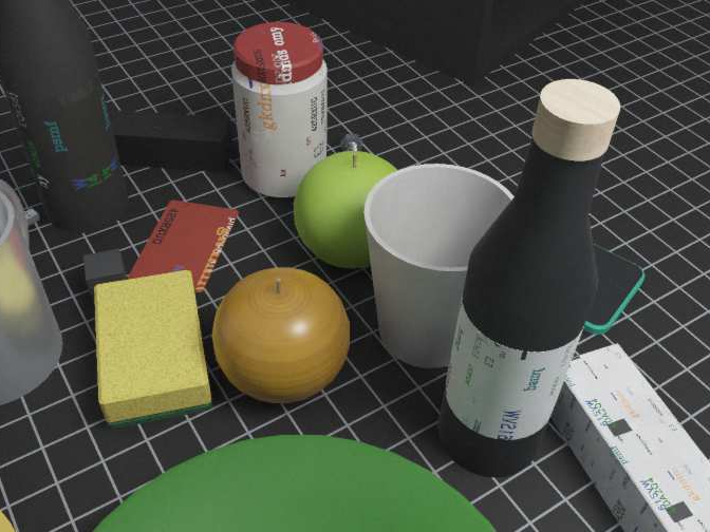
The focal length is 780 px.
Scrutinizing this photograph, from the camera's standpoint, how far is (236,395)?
18.66 inches

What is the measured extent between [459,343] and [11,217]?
24.7cm

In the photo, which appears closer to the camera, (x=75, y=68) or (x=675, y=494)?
(x=675, y=494)

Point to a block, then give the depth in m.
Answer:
[104, 268], 0.512 m

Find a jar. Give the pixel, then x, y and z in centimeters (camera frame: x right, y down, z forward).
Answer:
(279, 106), at (-5.2, -11.0, 53.4)

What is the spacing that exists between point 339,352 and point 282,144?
0.602 ft

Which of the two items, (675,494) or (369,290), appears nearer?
(675,494)

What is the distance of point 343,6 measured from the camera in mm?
769

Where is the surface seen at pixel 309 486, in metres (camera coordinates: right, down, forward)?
(-0.025, 0.118, 0.418)

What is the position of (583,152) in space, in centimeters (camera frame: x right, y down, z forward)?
(8.7, -4.3, 29.4)

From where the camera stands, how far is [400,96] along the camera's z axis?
2.309ft

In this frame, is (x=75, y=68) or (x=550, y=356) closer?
(x=550, y=356)

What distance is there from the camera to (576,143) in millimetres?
291

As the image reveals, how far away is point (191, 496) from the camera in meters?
0.408

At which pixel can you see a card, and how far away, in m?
(186, 242), 0.564 m

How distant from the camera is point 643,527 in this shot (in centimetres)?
39.9

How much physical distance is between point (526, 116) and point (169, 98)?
31.6 cm

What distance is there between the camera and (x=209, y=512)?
16.04 inches

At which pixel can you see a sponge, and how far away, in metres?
(149,349), 0.460 metres

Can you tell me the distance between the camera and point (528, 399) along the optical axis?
38.5 centimetres

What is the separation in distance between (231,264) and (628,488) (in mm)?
296
